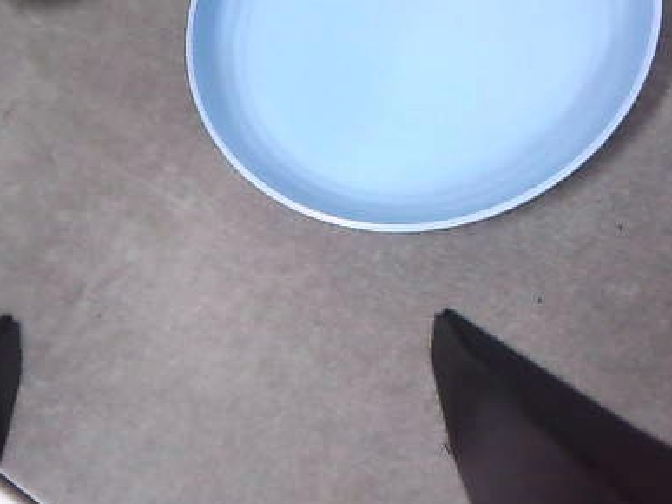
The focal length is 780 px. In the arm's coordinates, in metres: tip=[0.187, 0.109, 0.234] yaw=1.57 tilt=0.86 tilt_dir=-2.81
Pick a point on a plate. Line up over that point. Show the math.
Plate: pixel (424, 23)
Spot straight below the gripper: (418, 441)
Offset right in the picture ~ 0.021 m
Offset up in the picture ~ 0.178 m
Picture right, in the arm's axes = (cos(yaw), sin(yaw)) = (cos(1.57), sin(1.57)) = (0.001, 1.000)
Picture up, in the arm's axes = (-sin(yaw), cos(yaw)) = (-1.000, 0.001)
Move = offset right * picture right + offset up * picture up = 0.021 * (0.001, 1.000) + 0.178 * (-1.000, 0.001) = (-0.178, 0.021) m
New position = tip + move = (0.187, 0.109) + (-0.178, 0.021) = (0.009, 0.130) m
Length of the move = sqrt((-0.178)**2 + 0.021**2) = 0.179 m
Lined up before the move (within 0.02 m)? 0.179 >= 0.02, so no
